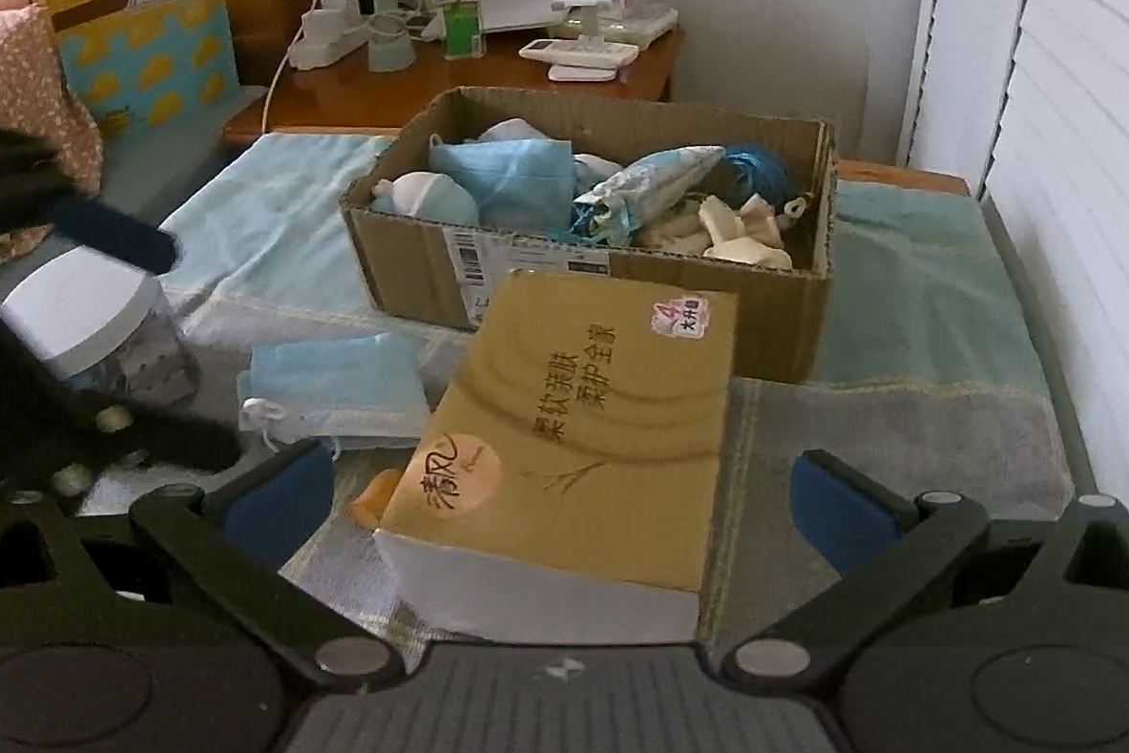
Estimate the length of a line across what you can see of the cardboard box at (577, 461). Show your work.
Actual size ≈ 9.1 cm
Opposite edges: (422, 440), (716, 481)
Apparent size = √((716 - 422)² + (481 - 440)²) = 297 px
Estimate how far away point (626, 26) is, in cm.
83.0
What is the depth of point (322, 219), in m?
0.451
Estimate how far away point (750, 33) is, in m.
0.935
